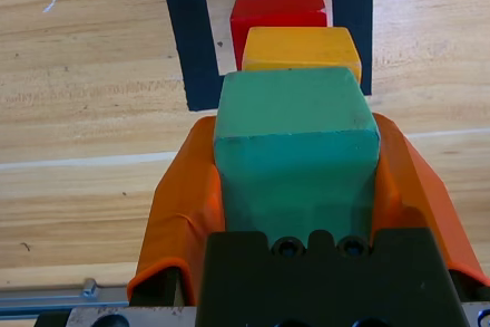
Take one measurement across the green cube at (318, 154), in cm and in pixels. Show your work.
True size ~ 4.1 cm
Edges: (215, 158), (379, 153)
Size in pixels = sqrt((379 - 215)**2 + (158 - 153)**2) = 164 px
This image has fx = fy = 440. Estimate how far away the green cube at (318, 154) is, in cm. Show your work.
Depth = focal length * true size / size in pixels = 440 * 4.1 / 164 = 11.0 cm
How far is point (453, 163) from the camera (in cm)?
26.0
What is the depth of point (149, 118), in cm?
25.2
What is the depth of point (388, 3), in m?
0.215
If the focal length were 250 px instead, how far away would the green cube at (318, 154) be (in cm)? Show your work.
Depth = focal length * true size / size in pixels = 250 * 4.1 / 164 = 6.2 cm
